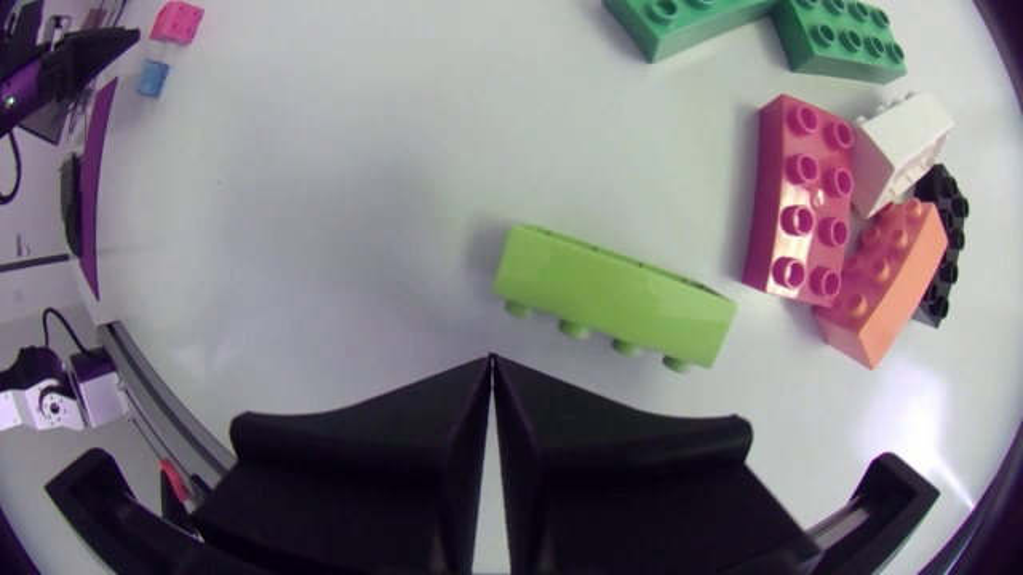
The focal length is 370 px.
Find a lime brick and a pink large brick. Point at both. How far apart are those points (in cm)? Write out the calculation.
Lime brick: at (616, 296), depth ≈ 8.5 cm
Pink large brick: at (796, 206), depth ≈ 7.9 cm
Difference across the image ≈ 6.4 cm
Depth difference = 8.5 - 7.9 = 0.6 cm
Total distance = √(difference across the image² + depth difference²) = √(6.4² + 0.6²) = 6.4 cm
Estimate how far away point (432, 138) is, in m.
0.126
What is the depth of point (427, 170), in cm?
12.8
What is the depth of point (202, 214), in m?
0.170
